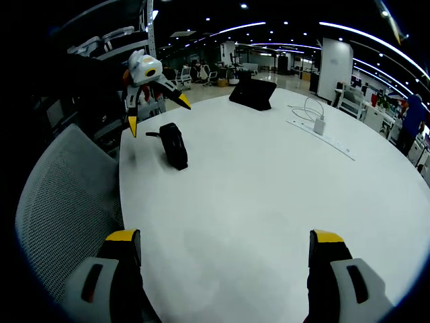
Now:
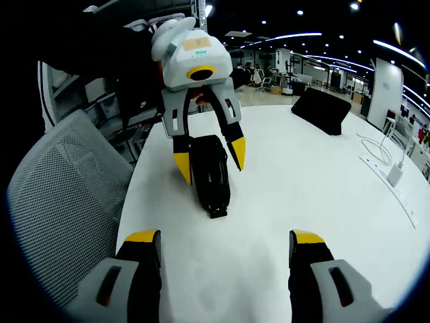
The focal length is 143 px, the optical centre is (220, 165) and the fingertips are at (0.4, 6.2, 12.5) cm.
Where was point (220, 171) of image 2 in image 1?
[178, 139]
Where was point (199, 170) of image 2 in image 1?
[166, 139]
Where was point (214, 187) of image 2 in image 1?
[177, 150]
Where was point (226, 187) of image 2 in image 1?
[184, 150]
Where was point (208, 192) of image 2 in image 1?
[173, 154]
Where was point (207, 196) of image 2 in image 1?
[174, 156]
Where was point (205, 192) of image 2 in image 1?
[172, 154]
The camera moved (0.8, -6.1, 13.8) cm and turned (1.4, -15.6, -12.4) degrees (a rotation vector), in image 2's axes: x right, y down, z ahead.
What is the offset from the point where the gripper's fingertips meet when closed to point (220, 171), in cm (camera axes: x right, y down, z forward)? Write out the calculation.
In image 1: (178, 139)
Lens distortion: small
Corrected for the turn = (178, 139) rotated by (-1.4, 15.6, 12.4) degrees = (224, 139)
Parallax in y = 139 - 171 = -32 px
Pixels from centre = 139 - 165 = -26 px
Depth = (focal length * move down - pixels from centre * move ahead) / parallax = (143 * (-6.1) - (-26) * 13.8) / (-32) = (-872.3 - (-358.8)) / (-32) = -513.5 / (-32) = 16.0 cm
Right of the camera = (x - centre x) * depth / focal length = (220 - 220) * 16.0 / 143 = 0.0 cm
Down from the camera = (y - centre y) * depth / focal length = (171 - 165) * 16.0 / 143 = 0.7 cm
Offset = (right, down, depth) - fingertips = (0.0, 0.7, 16.0) - (0.4, 6.2, 12.5) = (-0.4, -5.5, 3.5) cm
If I closed now, would that point be between the fingertips? no
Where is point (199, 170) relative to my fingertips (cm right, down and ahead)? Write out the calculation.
In image 1: (166, 139)
Lens distortion: too large to triangulate
Depth by eye ~ 17.1 cm
Right of the camera = (x - centre x) * depth / focal length = (199 - 220) * 17.1 / 143 = -2.5 cm
Down from the camera = (y - centre y) * depth / focal length = (170 - 165) * 17.1 / 143 = 0.6 cm
Offset = (right, down, depth) - fingertips = (-2.5, 0.6, 17.1) - (0.4, 6.2, 12.5) = (-2.9, -5.6, 4.6) cm
If I closed now, would that point be between the fingertips? no
